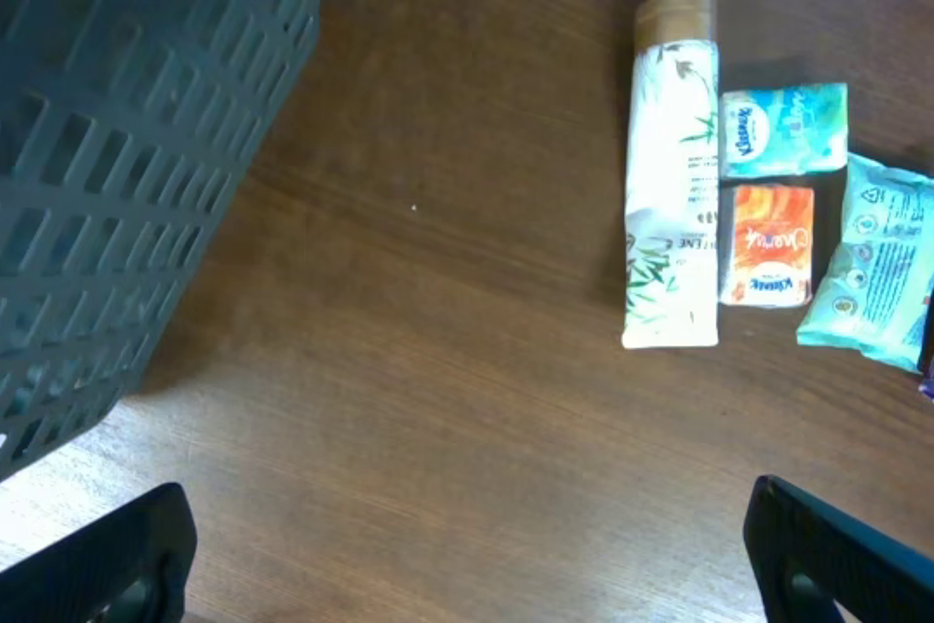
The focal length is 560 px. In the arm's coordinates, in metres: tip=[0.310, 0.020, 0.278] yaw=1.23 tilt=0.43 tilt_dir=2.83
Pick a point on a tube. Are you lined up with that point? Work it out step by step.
Tube: at (673, 111)
Where the gripper would land: (480, 350)
Offset right in the image ~ 0.113 m
Offset up in the image ~ 0.145 m
Image right, in the arm's axes = (cos(yaw), sin(yaw)) = (cos(1.23), sin(1.23)) = (0.334, 0.942)
Image up, in the arm's axes = (-sin(yaw), cos(yaw)) = (-0.942, 0.334)
Move = offset right * image right + offset up * image up = 0.113 * (0.334, 0.942) + 0.145 * (-0.942, 0.334) = (-0.099, 0.155) m
Target = tip + move = (0.310, 0.020) + (-0.099, 0.155) = (0.211, 0.175) m
Distance to move = sqrt((-0.099)**2 + 0.155**2) = 0.184 m
Lined up (within 0.02 m)? 0.184 >= 0.02, so no
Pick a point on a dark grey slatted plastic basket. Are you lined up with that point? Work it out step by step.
Dark grey slatted plastic basket: at (101, 102)
Where the gripper would land: (480, 350)
Offset right in the image ~ -0.135 m
Offset up in the image ~ 0.104 m
Image right, in the arm's axes = (cos(yaw), sin(yaw)) = (cos(1.23), sin(1.23)) = (0.334, 0.942)
Image up, in the arm's axes = (-sin(yaw), cos(yaw)) = (-0.942, 0.334)
Move = offset right * image right + offset up * image up = -0.135 * (0.334, 0.942) + 0.104 * (-0.942, 0.334) = (-0.143, -0.092) m
Target = tip + move = (0.310, 0.020) + (-0.143, -0.092) = (0.167, -0.072) m
Distance to move = sqrt((-0.143)**2 + (-0.092)**2) = 0.170 m
Lined up (within 0.02 m)? 0.170 >= 0.02, so no
